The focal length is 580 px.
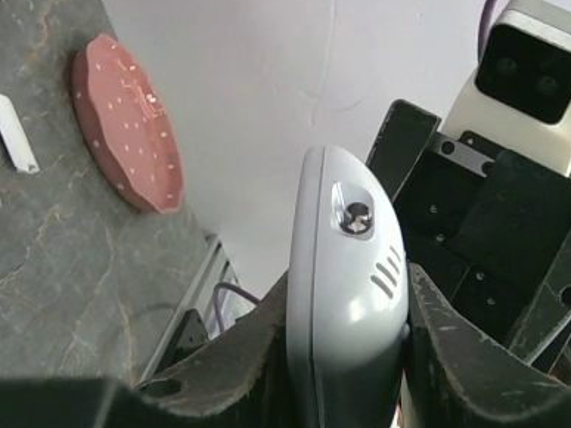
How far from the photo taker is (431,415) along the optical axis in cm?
7.5

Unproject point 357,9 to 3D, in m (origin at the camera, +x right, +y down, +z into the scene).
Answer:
(0.094, -0.264, 0.737)

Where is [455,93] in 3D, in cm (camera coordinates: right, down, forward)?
(23.1, -16.4, 76.4)

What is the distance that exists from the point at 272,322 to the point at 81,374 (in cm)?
36.8

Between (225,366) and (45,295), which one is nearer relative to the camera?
(225,366)

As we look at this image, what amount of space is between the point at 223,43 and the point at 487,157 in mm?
578

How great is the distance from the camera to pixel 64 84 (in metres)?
0.55

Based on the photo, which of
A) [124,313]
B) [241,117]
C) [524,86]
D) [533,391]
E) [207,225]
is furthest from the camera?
[207,225]

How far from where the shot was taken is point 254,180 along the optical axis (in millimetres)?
823

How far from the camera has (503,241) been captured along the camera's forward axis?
0.23 m

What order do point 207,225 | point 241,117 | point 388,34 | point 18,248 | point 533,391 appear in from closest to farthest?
point 533,391 < point 18,248 < point 388,34 < point 241,117 < point 207,225

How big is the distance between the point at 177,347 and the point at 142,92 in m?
0.30

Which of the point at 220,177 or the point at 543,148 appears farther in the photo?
the point at 220,177

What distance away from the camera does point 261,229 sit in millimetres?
849

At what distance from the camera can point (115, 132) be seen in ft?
1.97

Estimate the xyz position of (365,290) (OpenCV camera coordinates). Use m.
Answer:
(0.012, 0.012, 0.088)

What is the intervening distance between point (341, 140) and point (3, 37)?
437 millimetres

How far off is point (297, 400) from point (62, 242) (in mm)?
406

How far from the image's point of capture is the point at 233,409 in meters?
0.06

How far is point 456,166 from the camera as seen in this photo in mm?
248

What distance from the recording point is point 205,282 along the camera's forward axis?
742 mm

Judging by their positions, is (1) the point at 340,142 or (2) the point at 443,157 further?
(1) the point at 340,142

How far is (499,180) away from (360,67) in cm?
55.8
